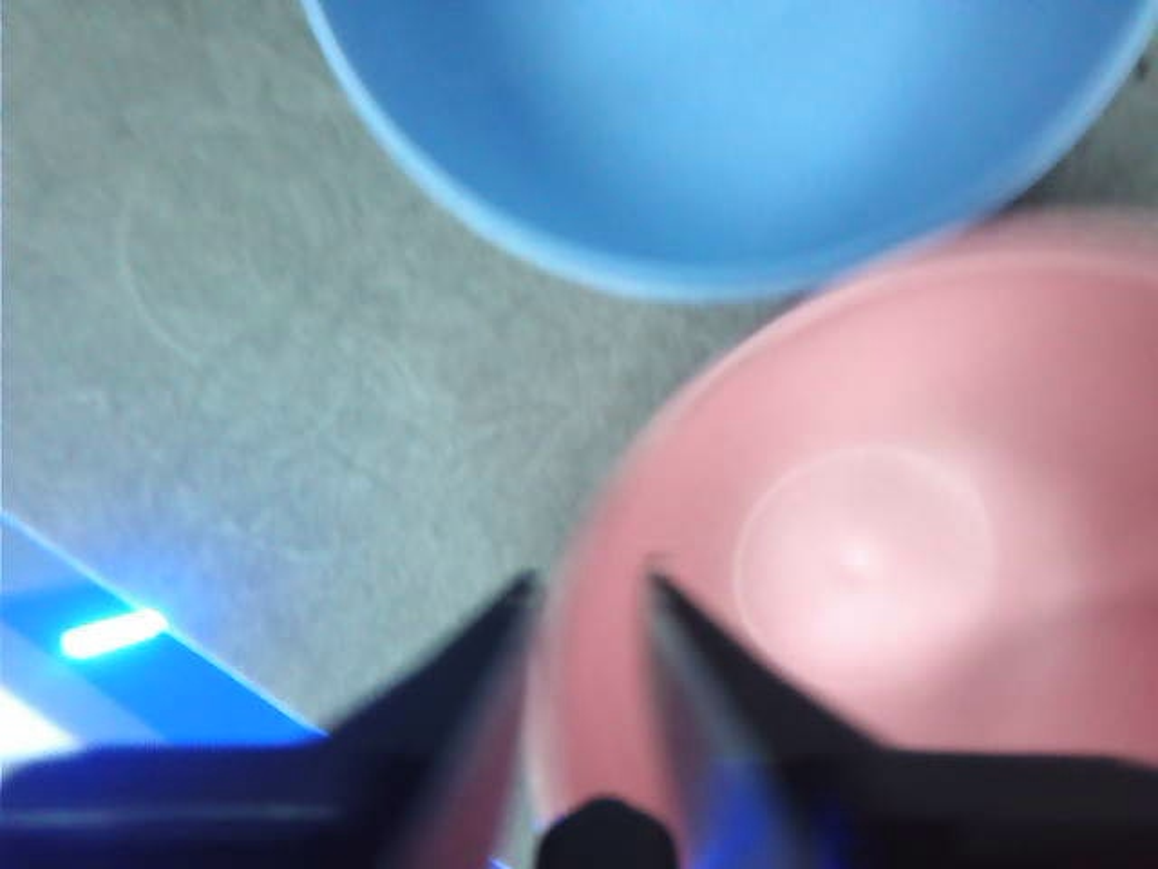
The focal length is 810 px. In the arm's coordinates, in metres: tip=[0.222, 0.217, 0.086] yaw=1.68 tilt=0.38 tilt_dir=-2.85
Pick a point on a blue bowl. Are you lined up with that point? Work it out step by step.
Blue bowl: at (677, 149)
Where the gripper would land: (603, 558)
Error right in the picture ≈ 0.015 m
Error up in the picture ≈ 0.088 m
Picture right, in the arm's axes = (cos(yaw), sin(yaw)) = (cos(1.68), sin(1.68)) = (-0.109, 0.994)
Picture up, in the arm's axes = (-sin(yaw), cos(yaw)) = (-0.994, -0.109)
Move = error right * picture right + error up * picture up = 0.015 * (-0.109, 0.994) + 0.088 * (-0.994, -0.109) = (-0.089, 0.005) m
Goal = tip + move = (0.222, 0.217) + (-0.089, 0.005) = (0.133, 0.222) m
Length of the move = sqrt((-0.089)^2 + 0.005^2) = 0.089 m
Lined up (within 0.02 m)? 0.089 >= 0.02, so no
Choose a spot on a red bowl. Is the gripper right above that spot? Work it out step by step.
Red bowl: at (901, 489)
Where the gripper would land: (603, 558)
Error right in the picture ≈ 0.065 m
Error up in the picture ≈ 0.014 m
Picture right, in the arm's axes = (cos(yaw), sin(yaw)) = (cos(1.68), sin(1.68)) = (-0.109, 0.994)
Picture up, in the arm's axes = (-sin(yaw), cos(yaw)) = (-0.994, -0.109)
Move = error right * picture right + error up * picture up = 0.065 * (-0.109, 0.994) + 0.014 * (-0.994, -0.109) = (-0.021, 0.063) m
Goal = tip + move = (0.222, 0.217) + (-0.021, 0.063) = (0.201, 0.280) m
Length of the move = sqrt((-0.021)^2 + 0.063^2) = 0.066 m
Lined up (within 0.02 m)? 0.066 >= 0.02, so no
